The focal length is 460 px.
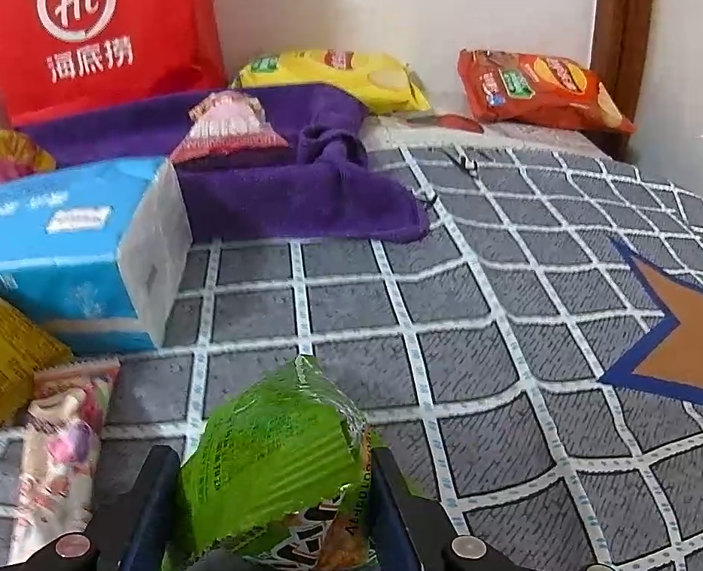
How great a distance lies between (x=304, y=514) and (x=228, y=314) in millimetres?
128

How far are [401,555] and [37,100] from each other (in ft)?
1.64

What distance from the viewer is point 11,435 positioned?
141 mm

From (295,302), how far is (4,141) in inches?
10.67

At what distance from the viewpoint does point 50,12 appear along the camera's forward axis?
0.31 meters

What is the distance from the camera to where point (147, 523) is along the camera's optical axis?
3.02 inches

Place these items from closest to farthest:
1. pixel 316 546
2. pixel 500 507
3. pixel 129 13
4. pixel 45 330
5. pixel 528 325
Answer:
1. pixel 316 546
2. pixel 500 507
3. pixel 45 330
4. pixel 528 325
5. pixel 129 13

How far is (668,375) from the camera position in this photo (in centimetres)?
17.2

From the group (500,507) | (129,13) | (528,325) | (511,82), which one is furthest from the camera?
(511,82)

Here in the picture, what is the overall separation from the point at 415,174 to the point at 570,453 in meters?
0.21

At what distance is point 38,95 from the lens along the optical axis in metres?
0.36

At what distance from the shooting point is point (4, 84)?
34.7 cm

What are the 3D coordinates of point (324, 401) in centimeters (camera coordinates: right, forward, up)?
(-0.6, 9.9, -2.5)

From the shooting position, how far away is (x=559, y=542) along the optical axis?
11.4 centimetres

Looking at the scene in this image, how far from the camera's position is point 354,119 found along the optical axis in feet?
1.14

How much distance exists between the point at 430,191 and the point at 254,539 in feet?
0.78

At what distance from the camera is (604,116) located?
43.5 centimetres

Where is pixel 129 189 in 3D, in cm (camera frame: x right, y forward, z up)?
(-9.1, 17.7, 4.3)

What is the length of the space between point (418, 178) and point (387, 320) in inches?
5.22

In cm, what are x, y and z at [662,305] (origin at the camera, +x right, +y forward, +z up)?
(17.2, 21.3, -0.5)

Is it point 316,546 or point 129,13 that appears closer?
point 316,546

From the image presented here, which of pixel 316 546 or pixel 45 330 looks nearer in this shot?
pixel 316 546

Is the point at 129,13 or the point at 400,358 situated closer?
the point at 400,358
